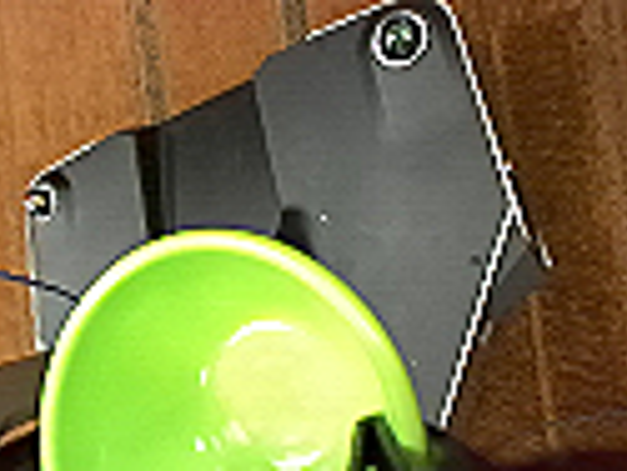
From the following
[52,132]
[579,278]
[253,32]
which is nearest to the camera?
[579,278]

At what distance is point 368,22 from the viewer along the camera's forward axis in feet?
1.523

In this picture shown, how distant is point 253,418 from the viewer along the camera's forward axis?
0.536ft

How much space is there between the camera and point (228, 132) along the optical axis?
22.71 inches

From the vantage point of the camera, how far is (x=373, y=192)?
0.463 meters

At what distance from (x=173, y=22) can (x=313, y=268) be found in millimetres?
898

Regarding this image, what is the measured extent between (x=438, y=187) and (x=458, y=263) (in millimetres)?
75

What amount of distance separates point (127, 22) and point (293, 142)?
660 mm

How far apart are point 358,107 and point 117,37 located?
0.717 m

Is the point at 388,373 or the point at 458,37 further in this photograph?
the point at 458,37

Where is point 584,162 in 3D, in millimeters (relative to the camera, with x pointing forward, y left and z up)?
(631, -383, 103)

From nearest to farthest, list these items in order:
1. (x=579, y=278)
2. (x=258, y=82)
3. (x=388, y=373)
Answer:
1. (x=388, y=373)
2. (x=258, y=82)
3. (x=579, y=278)

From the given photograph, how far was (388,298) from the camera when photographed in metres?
0.451

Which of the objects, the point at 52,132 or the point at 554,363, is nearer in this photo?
the point at 554,363

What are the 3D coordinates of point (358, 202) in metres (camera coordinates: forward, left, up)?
(0.469, -0.047, 0.034)

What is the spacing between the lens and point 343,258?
473 millimetres

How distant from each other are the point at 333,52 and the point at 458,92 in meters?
0.142

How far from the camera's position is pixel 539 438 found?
25.90 inches

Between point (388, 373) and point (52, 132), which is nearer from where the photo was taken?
point (388, 373)

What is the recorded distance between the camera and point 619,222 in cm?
61.8

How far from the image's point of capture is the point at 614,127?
617mm

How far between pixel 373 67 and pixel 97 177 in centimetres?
40.5

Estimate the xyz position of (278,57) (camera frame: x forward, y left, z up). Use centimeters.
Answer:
(51.2, 3.9, 20.1)
